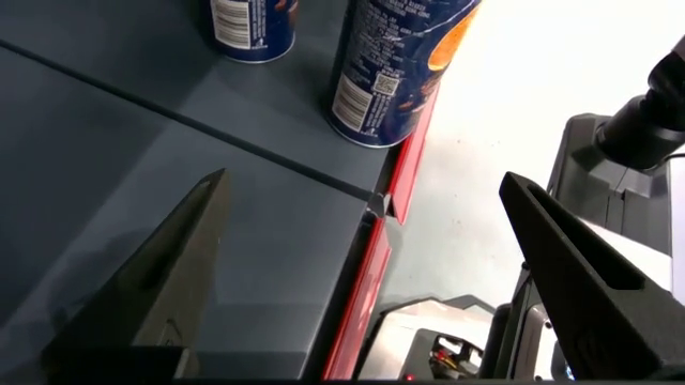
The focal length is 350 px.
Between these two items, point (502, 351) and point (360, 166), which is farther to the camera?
point (502, 351)

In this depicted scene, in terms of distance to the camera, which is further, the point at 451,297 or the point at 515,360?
the point at 451,297

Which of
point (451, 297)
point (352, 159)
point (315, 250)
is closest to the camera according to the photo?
point (315, 250)

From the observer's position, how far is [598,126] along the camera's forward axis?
50.3 cm

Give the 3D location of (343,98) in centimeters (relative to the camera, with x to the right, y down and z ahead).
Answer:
(0.0, -6.4, 22.1)

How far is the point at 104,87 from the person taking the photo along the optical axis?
8.93 inches

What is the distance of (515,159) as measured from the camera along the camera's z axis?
1.320 metres

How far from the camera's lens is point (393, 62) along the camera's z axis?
18.4cm

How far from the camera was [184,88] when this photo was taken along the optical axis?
0.237 m

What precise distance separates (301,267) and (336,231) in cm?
3.0

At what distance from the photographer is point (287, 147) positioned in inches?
9.08

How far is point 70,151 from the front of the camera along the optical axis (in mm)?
201

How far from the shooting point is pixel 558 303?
0.098 metres

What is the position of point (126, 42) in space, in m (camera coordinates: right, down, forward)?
(-0.152, -0.112, 0.246)

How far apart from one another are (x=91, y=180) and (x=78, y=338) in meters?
0.163

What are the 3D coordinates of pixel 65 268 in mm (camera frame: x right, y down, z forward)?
(-137, 33, 173)

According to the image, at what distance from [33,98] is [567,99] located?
1691 millimetres

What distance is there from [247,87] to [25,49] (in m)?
0.142

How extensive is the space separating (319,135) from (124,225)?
0.127m

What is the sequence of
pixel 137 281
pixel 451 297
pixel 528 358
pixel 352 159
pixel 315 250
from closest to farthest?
pixel 137 281 < pixel 315 250 < pixel 352 159 < pixel 528 358 < pixel 451 297

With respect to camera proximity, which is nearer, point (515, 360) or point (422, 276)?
point (515, 360)

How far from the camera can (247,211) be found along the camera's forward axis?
0.673ft

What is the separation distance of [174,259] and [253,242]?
4.49 inches
